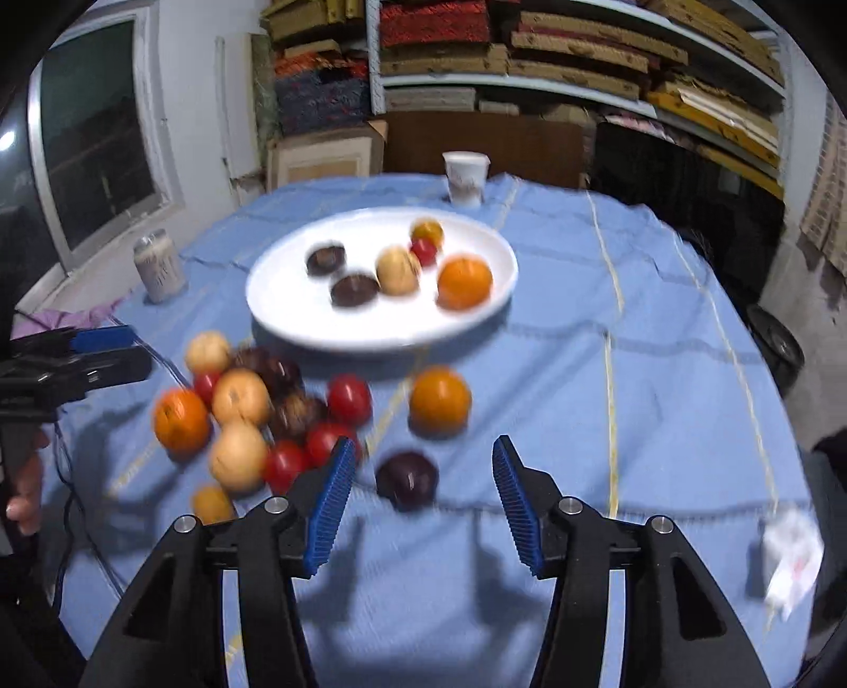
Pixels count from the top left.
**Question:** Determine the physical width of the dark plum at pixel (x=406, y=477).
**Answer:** 33 millimeters

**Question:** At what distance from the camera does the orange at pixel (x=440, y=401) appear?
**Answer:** 182 millimeters

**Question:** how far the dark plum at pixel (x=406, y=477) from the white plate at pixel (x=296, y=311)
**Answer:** 194 millimeters

